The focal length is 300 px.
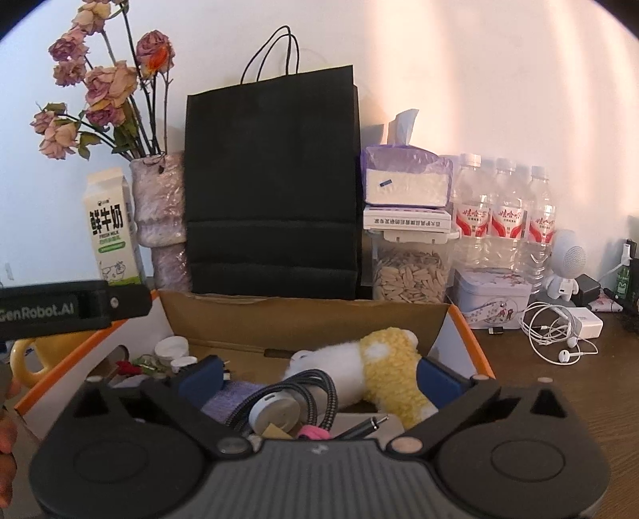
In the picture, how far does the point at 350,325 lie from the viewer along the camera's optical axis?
29.3 cm

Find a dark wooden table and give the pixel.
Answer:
(559, 383)

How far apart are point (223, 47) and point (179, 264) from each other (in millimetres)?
409

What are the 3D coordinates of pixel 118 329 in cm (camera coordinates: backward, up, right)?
(-24.7, -4.1, -20.5)

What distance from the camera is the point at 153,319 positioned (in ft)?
0.999

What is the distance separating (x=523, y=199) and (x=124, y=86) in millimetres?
612

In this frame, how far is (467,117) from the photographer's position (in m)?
0.371

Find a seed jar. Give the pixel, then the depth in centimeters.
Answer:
[409,276], 36.7 centimeters

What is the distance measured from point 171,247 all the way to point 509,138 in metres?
0.586

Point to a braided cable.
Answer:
(320, 395)

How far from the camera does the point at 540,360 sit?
0.278 m

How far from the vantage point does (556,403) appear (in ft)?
0.199

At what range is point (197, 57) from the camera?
0.397m

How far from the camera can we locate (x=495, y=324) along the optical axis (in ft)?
1.140

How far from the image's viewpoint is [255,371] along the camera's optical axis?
0.973 feet

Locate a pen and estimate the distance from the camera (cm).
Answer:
(366, 427), 14.8 cm

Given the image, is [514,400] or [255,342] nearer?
[514,400]

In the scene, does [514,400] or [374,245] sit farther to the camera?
[374,245]

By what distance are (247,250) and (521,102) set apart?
0.513 m

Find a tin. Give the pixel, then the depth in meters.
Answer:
(493, 296), 0.338 meters

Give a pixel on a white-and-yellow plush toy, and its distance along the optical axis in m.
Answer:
[380,367], 0.220 m

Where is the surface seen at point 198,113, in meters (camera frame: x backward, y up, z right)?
(-0.349, 0.253, -0.176)

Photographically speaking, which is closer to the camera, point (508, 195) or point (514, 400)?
point (514, 400)
